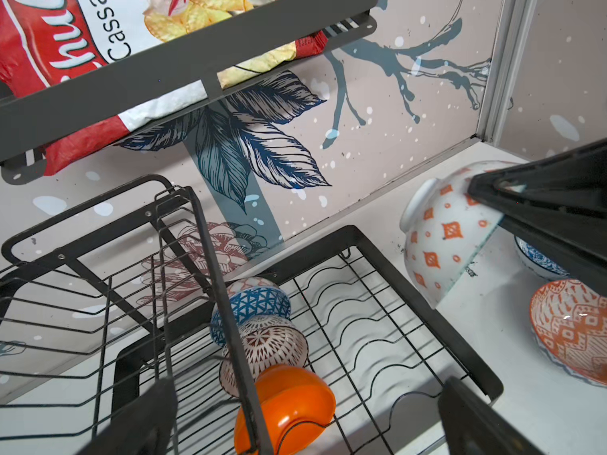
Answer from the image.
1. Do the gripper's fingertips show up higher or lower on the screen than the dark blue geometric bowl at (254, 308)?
Lower
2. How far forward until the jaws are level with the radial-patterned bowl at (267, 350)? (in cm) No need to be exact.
17 cm
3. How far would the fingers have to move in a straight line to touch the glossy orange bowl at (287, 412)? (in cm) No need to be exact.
26 cm
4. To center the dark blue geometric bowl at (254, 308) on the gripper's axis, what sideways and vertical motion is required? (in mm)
Left 63 mm, then down 153 mm
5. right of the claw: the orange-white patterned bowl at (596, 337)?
Yes
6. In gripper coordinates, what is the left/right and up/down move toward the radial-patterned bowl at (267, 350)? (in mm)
Left 42 mm, then down 172 mm
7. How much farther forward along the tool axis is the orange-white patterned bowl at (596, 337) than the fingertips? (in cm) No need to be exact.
17 cm
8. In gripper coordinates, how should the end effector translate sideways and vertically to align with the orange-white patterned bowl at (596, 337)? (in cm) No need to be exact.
Right 35 cm, then down 16 cm
